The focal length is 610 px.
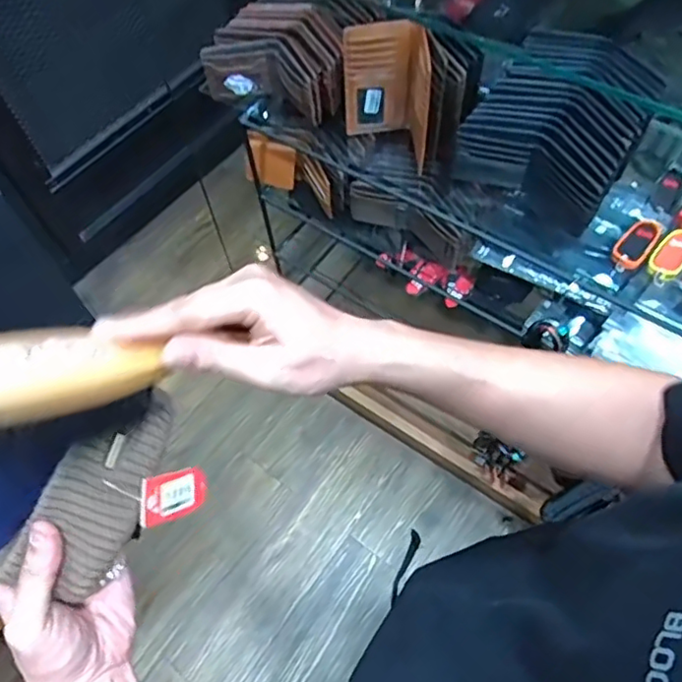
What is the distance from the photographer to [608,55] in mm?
844

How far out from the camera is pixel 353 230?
1156 millimetres

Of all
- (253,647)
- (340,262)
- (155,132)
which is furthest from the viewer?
(155,132)

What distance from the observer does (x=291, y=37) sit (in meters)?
0.929

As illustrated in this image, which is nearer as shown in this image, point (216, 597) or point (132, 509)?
point (132, 509)

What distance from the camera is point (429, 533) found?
1461mm

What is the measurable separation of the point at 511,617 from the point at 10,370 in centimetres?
29.5

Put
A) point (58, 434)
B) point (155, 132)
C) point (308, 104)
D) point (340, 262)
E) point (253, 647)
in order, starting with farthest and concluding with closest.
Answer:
point (155, 132), point (253, 647), point (340, 262), point (308, 104), point (58, 434)

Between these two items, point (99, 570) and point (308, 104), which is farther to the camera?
point (308, 104)

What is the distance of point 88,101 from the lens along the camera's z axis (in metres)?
1.520

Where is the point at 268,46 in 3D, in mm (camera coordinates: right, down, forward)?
(-113, -456, 944)

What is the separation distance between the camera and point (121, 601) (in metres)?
0.406

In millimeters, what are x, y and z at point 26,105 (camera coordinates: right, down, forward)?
(-752, -562, 1454)

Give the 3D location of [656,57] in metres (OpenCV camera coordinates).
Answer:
(1.069, -0.960, 2.067)

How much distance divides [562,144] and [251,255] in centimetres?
75.0

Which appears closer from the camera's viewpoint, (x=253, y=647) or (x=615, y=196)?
(x=615, y=196)

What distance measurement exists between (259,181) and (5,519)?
0.870 m

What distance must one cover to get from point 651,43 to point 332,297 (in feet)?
5.272

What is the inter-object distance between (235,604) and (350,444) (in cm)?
48.6

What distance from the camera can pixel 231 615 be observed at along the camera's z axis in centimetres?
146.6

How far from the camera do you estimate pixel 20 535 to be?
14.15 inches

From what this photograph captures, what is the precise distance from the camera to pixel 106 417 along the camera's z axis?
0.359 meters

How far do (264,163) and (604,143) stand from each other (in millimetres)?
570
